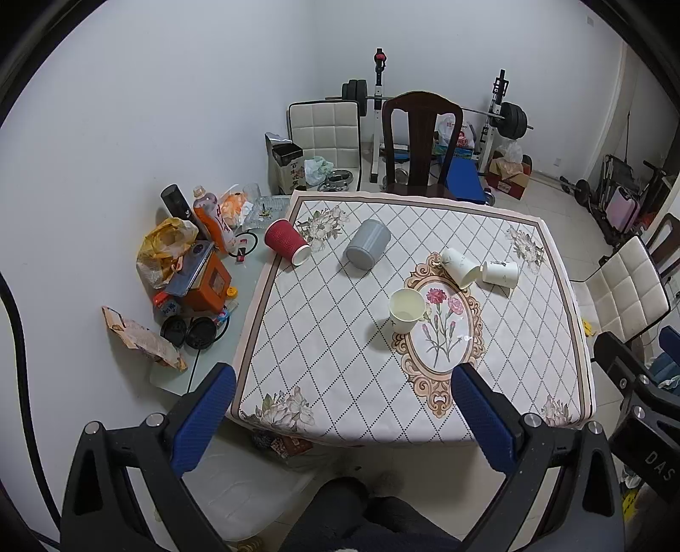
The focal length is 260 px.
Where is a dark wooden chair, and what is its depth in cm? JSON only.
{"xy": [421, 140], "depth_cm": 115.2}
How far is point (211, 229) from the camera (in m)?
0.633
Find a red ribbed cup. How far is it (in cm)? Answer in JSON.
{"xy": [287, 241], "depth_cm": 63.1}
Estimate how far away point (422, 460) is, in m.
0.923
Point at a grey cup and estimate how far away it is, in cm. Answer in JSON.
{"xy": [368, 249], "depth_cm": 59.2}
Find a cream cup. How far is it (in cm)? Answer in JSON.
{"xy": [407, 310], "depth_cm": 50.8}
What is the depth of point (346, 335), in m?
0.560
